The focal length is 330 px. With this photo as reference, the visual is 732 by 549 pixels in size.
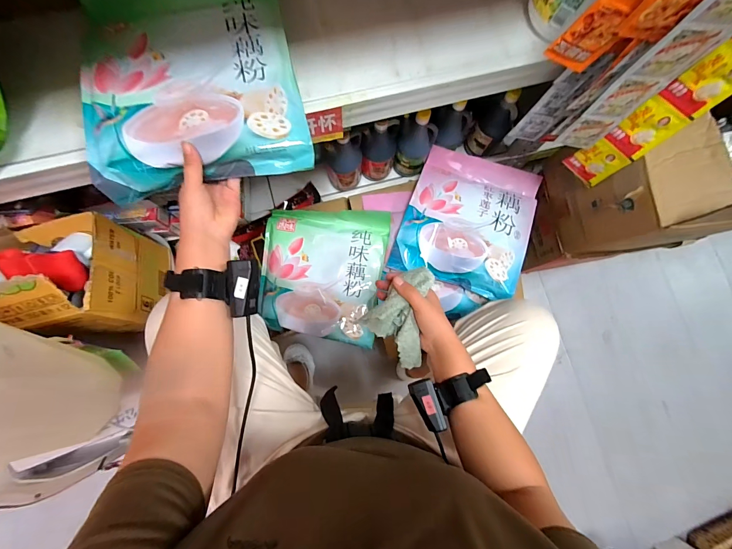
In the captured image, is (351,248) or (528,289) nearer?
(351,248)

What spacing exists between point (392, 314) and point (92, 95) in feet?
1.65

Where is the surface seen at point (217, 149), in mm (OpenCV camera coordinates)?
(-193, -163, 427)

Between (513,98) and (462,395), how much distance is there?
0.62m

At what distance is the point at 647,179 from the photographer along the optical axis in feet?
1.79

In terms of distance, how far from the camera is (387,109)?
54.8 cm

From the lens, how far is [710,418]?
89.9 cm

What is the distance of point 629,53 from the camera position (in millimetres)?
409

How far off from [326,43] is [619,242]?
65.6 cm

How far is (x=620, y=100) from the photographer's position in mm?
471

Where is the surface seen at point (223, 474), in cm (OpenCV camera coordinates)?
(-19.9, 27.8, 45.6)

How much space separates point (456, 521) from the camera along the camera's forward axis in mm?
255

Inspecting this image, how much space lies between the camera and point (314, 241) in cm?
74.7

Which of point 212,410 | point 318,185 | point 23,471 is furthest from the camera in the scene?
point 318,185

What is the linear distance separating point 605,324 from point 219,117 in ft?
3.69

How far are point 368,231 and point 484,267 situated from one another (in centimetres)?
26.6

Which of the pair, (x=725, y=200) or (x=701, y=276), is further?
(x=701, y=276)

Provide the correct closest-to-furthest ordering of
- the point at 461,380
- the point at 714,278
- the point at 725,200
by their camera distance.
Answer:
the point at 461,380 < the point at 725,200 < the point at 714,278

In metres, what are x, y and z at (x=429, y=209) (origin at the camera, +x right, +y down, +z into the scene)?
(0.147, -0.151, 0.755)

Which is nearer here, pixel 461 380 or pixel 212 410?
pixel 212 410

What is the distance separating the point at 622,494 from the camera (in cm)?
90.1

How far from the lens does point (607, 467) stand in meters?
0.92

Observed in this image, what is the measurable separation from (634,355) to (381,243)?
0.85m
